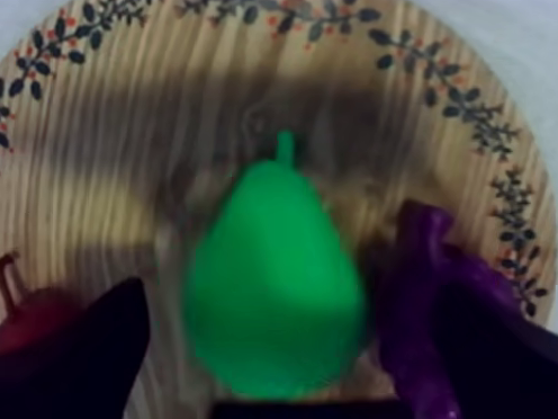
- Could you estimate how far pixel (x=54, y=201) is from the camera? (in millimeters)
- I'd estimate 182 mm.
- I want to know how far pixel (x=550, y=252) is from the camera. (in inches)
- Maybe 7.6 in.
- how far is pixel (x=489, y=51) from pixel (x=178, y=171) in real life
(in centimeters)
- It comes to 15.5 cm.
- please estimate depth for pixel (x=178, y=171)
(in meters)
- Close to 0.185 m.
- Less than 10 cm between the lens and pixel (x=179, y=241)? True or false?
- false
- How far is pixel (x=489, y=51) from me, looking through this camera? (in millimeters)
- Roughly 179 mm.
